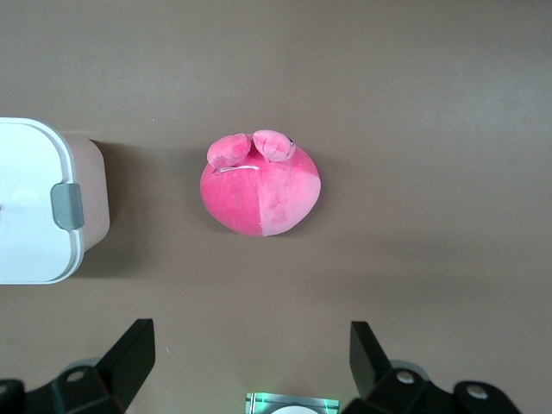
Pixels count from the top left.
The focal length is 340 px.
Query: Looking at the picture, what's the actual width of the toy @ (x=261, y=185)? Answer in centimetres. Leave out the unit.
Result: 18.7
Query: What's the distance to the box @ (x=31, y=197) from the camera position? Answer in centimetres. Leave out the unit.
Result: 44.8
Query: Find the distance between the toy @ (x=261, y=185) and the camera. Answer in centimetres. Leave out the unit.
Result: 46.1
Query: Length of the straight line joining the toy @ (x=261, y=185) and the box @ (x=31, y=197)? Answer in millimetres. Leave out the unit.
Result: 312
